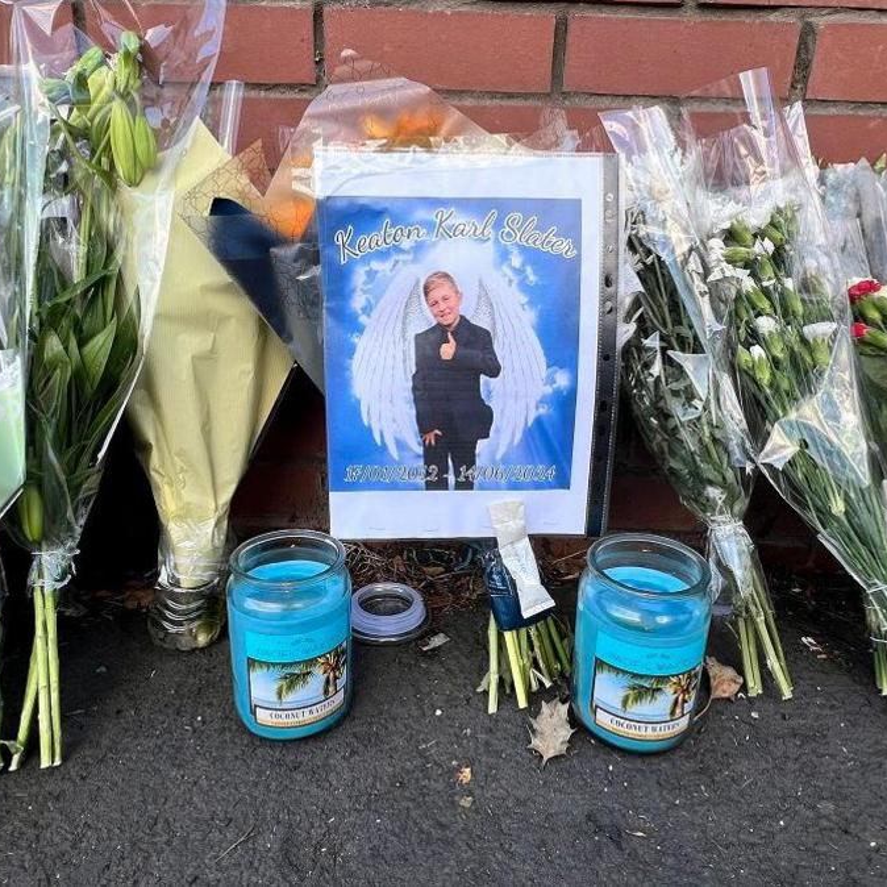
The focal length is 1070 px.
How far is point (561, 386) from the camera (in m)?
0.806
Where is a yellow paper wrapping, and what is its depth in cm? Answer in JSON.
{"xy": [202, 390], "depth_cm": 84.0}
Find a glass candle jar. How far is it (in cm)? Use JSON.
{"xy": [641, 640], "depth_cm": 76.3}
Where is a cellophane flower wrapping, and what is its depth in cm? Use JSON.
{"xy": [820, 394], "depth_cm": 78.6}
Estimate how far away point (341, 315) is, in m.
0.788
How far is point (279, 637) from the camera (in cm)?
77.2
